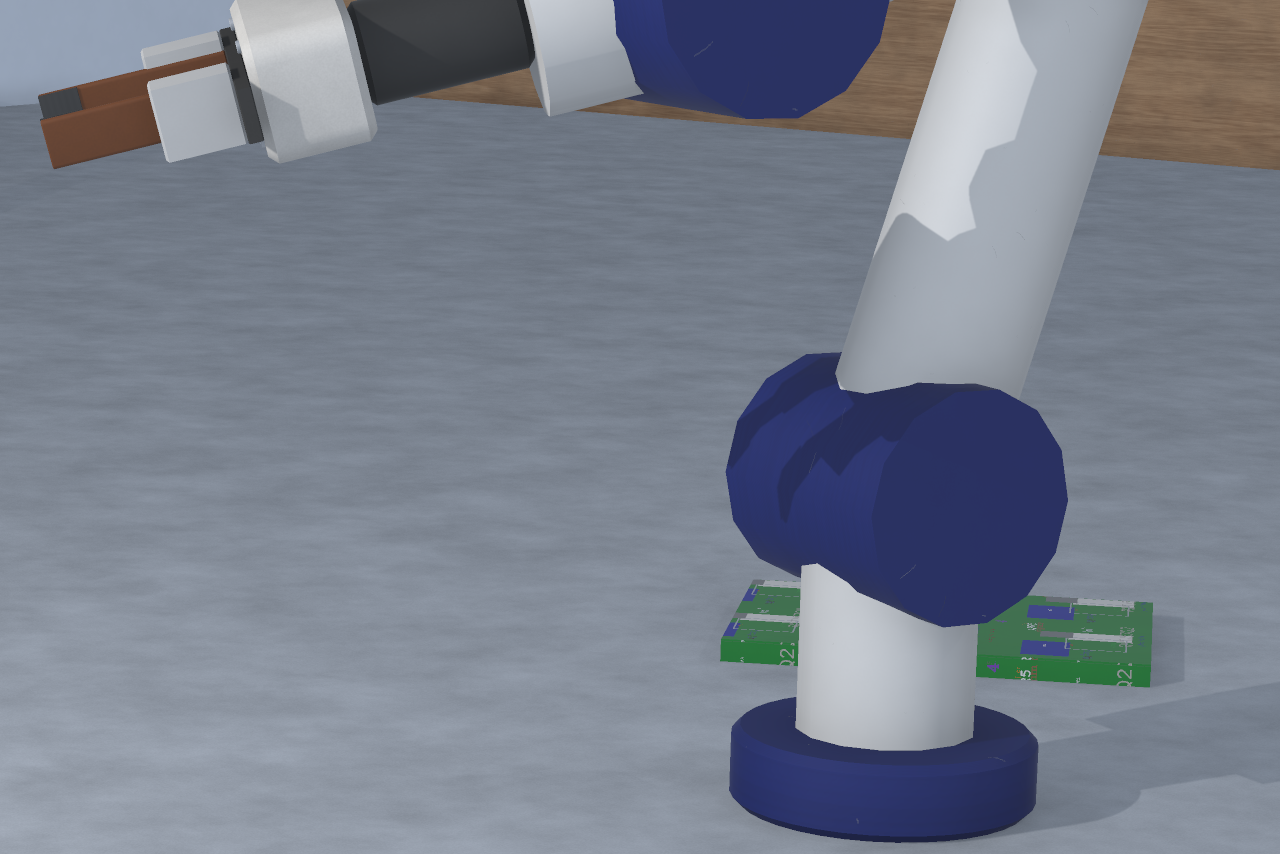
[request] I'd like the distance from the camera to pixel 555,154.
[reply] about 4.6 metres
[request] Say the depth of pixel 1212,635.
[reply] about 2.1 metres
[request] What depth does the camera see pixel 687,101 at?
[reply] about 1.4 metres
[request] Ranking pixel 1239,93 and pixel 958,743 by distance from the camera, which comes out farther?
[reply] pixel 1239,93
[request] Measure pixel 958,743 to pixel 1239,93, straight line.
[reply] about 3.1 metres
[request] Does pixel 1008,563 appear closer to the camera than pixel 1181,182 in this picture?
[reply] yes
